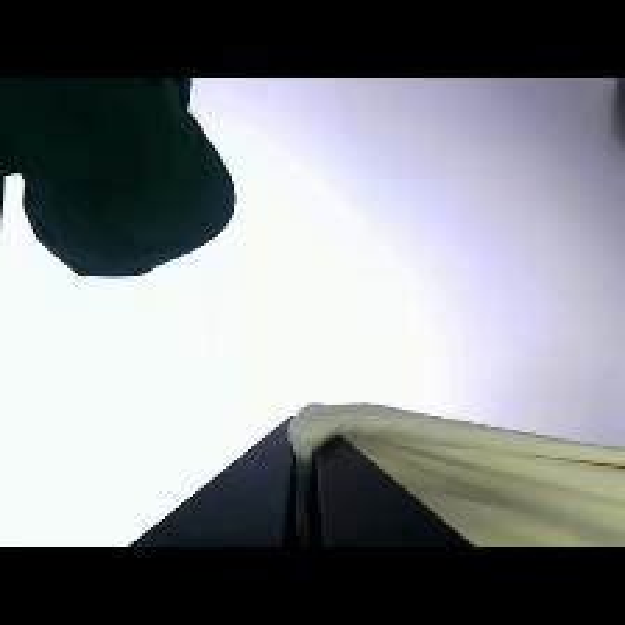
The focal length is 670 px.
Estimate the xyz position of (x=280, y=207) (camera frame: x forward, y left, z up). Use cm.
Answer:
(52.5, 0.8, 9.1)

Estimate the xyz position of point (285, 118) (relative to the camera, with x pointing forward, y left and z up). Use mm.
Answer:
(542, 4, 166)

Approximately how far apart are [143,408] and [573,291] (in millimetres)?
362

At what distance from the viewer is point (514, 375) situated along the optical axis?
531 mm

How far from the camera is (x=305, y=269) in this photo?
51.9cm

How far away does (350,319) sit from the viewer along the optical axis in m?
0.515

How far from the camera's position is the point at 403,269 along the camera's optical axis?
1.755 ft

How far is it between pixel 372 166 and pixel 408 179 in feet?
0.106

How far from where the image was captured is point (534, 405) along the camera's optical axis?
52.7 cm

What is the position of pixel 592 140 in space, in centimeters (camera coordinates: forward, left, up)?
(59.4, -26.7, 16.3)

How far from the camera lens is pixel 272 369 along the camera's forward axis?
1.608 feet

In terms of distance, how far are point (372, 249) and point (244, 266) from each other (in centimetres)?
10.5

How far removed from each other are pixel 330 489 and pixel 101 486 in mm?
348

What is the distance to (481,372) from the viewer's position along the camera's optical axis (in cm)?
52.5

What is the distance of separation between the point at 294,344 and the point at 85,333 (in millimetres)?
150

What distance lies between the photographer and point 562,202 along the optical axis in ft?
1.880

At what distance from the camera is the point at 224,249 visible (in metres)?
0.507

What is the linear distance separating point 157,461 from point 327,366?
0.460ft
